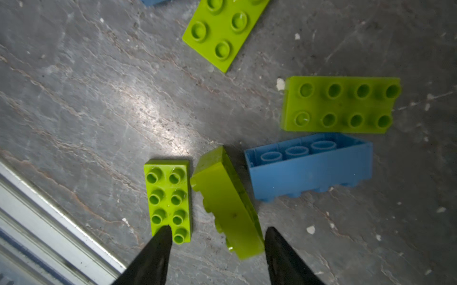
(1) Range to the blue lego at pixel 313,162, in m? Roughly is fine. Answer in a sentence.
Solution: The distance from the camera to the blue lego at pixel 313,162 is 0.09 m.
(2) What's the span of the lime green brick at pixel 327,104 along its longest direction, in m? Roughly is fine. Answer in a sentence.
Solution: The true length of the lime green brick at pixel 327,104, not its pixel size, is 0.06 m.
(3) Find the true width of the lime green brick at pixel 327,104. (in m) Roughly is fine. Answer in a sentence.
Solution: Side to side, the width of the lime green brick at pixel 327,104 is about 0.03 m.
